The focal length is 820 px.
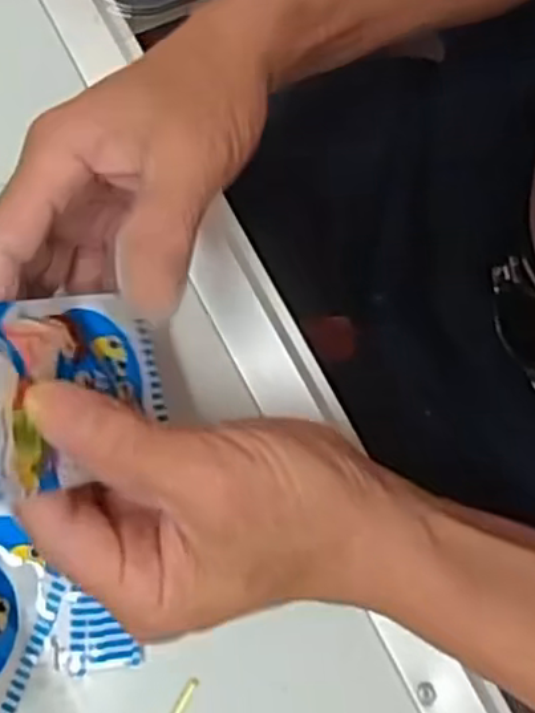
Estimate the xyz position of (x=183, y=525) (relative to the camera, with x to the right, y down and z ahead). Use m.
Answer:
(-0.027, 0.051, 0.270)

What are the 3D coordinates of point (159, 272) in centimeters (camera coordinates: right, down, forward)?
(-3.2, -2.4, 23.9)

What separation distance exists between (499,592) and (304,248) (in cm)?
29.4

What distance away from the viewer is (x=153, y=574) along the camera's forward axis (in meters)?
0.273

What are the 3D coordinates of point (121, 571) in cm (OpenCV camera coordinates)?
(-4.7, 6.5, 27.1)

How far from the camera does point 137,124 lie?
0.858 feet

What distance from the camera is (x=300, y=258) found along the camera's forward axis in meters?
0.553

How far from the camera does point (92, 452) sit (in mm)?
257

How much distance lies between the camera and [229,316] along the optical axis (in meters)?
0.390

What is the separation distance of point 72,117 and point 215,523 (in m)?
0.140

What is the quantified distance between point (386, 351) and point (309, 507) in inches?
7.56

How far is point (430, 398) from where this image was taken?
43.9 cm

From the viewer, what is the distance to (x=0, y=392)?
23.6 cm

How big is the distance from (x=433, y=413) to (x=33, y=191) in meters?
0.248

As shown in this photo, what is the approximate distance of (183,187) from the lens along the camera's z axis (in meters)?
0.254

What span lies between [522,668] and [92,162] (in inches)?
8.42

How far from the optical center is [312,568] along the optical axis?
278 millimetres

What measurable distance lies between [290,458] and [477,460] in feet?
0.595
